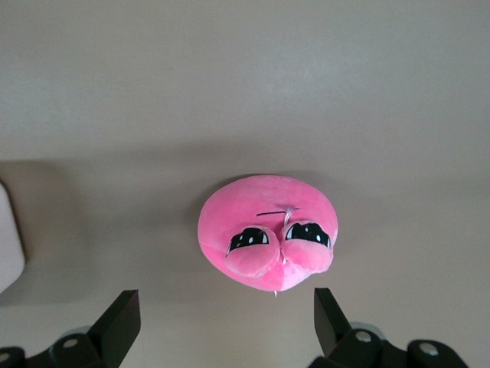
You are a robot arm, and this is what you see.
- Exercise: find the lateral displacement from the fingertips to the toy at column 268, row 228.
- 3.6 cm to the right
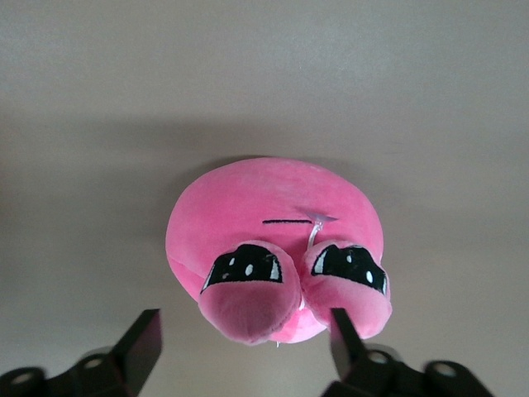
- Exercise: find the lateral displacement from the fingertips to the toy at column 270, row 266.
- 1.3 cm to the right
